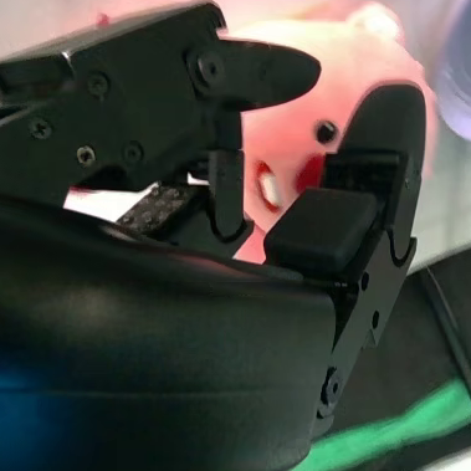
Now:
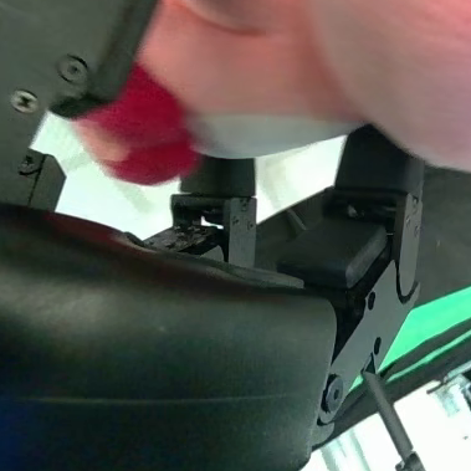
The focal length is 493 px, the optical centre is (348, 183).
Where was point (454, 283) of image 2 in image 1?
out of view
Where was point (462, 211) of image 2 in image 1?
out of view
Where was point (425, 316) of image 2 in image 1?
out of view
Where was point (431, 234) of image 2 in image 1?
out of view
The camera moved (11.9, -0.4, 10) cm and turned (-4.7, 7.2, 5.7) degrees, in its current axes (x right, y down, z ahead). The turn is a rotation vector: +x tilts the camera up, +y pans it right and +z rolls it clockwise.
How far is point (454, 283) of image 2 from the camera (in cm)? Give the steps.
Match in image 1: out of view, so can't triangulate
Depth by eye ≈ 85.3 cm
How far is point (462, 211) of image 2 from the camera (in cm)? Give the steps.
Match in image 1: out of view, so can't triangulate
Depth by eye ≈ 90.4 cm
